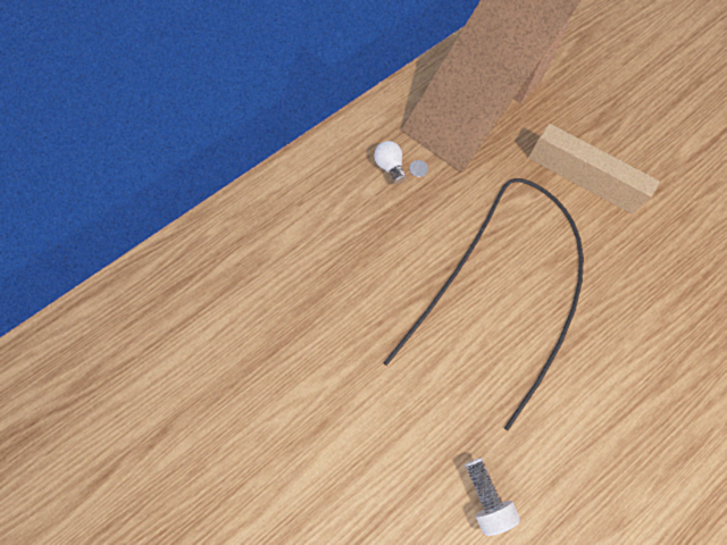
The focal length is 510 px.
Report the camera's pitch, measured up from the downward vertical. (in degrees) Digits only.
19
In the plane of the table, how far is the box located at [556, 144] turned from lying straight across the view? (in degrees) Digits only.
34
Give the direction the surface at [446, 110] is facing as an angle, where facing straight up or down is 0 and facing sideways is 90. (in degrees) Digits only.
38
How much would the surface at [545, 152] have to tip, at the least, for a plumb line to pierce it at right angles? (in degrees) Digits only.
90
